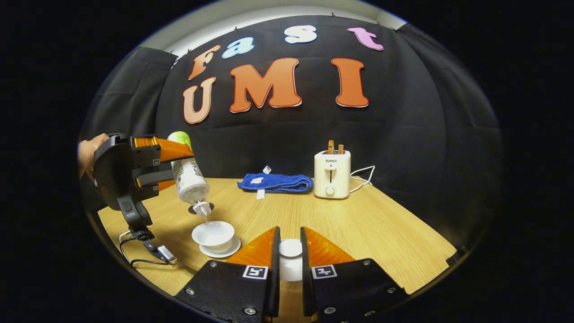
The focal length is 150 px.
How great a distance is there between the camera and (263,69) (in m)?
0.57

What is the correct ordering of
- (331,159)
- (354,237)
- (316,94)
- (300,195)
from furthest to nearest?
(316,94) → (300,195) → (331,159) → (354,237)

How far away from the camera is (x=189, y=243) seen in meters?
0.22

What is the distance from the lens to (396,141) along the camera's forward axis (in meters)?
0.51

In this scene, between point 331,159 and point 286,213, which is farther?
point 331,159

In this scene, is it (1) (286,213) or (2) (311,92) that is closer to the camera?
(1) (286,213)

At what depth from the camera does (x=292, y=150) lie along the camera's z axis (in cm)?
67.7

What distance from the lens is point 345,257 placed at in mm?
85

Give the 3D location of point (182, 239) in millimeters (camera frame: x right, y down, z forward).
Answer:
(-248, 198, 225)

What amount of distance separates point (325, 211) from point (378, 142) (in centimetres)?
44.2

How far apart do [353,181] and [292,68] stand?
2.205 ft

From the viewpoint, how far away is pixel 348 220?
307 millimetres

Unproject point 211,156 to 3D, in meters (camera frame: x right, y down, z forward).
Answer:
(-0.461, -0.058, 0.786)

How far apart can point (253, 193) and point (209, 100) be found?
0.65 meters

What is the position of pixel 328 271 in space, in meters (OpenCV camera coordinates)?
(0.027, 0.077, 0.066)

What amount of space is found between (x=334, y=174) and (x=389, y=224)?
0.24m

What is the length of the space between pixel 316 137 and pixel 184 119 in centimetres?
87.2

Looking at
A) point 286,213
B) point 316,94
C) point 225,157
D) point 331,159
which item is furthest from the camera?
point 225,157

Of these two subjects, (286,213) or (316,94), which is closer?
(286,213)

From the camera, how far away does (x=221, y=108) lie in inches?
26.93

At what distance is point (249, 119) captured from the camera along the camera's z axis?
2.216ft

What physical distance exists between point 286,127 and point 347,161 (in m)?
0.35

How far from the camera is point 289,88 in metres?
0.58
